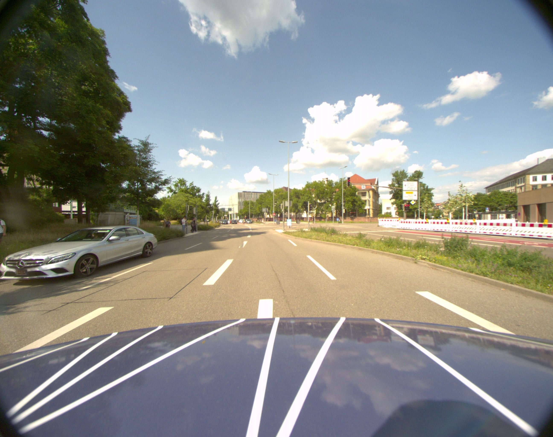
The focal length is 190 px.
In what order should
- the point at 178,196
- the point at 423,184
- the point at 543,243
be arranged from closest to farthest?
the point at 543,243, the point at 178,196, the point at 423,184

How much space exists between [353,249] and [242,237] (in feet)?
34.2

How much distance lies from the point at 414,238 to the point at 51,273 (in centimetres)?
1855

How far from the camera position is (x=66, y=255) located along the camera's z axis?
210 inches

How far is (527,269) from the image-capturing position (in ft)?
15.1

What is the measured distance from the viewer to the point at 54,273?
5.01 metres

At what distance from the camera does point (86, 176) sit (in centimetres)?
1567

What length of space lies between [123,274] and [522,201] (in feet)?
136

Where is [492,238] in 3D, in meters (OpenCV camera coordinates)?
(14.83, 1.24, 13.40)

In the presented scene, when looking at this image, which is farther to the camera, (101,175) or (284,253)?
(101,175)

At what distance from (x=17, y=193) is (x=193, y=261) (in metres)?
19.4

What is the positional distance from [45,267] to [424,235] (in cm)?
2110

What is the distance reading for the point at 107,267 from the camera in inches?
251

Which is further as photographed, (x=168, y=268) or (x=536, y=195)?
(x=536, y=195)

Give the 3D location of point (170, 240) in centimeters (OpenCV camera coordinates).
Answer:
(-851, 155, 1545)

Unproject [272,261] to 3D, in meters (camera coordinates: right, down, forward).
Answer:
(-0.20, 1.58, 7.47)

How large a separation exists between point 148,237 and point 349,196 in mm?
79273

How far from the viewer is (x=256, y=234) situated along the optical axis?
1984 cm

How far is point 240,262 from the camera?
7.57m

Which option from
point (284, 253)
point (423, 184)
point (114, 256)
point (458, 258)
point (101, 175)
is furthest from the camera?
point (423, 184)

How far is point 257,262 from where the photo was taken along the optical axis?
7.51m

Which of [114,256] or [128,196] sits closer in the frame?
[114,256]

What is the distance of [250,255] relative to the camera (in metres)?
9.00
